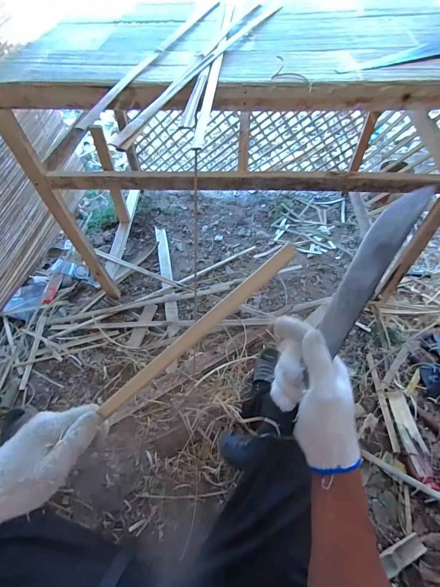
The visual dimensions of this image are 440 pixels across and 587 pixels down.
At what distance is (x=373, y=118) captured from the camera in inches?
53.60

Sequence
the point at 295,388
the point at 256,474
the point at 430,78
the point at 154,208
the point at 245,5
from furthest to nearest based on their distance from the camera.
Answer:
1. the point at 154,208
2. the point at 245,5
3. the point at 430,78
4. the point at 256,474
5. the point at 295,388

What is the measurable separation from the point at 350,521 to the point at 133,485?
74.9 cm

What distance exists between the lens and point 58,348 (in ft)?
3.668

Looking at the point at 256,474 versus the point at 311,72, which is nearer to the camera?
the point at 256,474

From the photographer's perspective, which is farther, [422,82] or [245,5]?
[245,5]

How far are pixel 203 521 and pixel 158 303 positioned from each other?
741 mm

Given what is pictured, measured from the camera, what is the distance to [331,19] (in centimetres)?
90.6

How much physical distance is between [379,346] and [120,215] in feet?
3.981

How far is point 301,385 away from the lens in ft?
1.103

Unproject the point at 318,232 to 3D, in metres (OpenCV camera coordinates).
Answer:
(0.485, -0.300, 1.487)

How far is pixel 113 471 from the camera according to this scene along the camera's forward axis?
35.04 inches

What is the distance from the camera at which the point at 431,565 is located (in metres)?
0.755

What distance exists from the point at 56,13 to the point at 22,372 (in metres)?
1.312

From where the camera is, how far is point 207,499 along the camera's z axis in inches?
33.08

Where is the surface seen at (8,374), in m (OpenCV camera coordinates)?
(-0.728, 0.278, 1.042)

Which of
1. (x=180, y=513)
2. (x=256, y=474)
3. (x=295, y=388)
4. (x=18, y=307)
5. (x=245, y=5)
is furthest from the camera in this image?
(x=18, y=307)

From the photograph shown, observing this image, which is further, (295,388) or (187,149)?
(187,149)

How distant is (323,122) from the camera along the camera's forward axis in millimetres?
1425

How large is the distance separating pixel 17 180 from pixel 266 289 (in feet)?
3.363

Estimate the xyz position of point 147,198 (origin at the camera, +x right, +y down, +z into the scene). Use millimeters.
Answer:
(-395, -519, 1648)

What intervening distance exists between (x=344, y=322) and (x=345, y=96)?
0.578m

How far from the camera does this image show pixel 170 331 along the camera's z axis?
3.841ft
